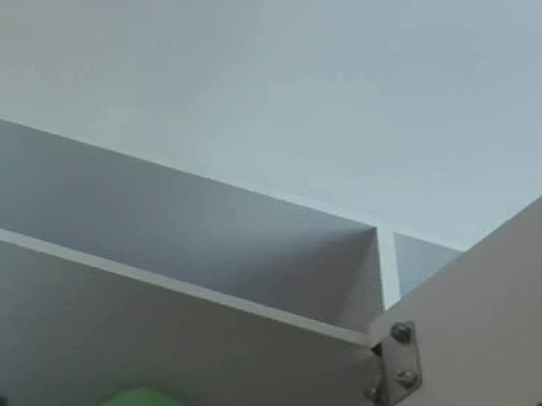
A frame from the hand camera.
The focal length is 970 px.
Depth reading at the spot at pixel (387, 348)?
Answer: 43.4 centimetres
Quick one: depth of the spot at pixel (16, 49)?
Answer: 58.0 centimetres
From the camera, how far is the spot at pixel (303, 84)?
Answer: 58.5 centimetres
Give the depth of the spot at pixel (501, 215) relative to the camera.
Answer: 61.4 centimetres
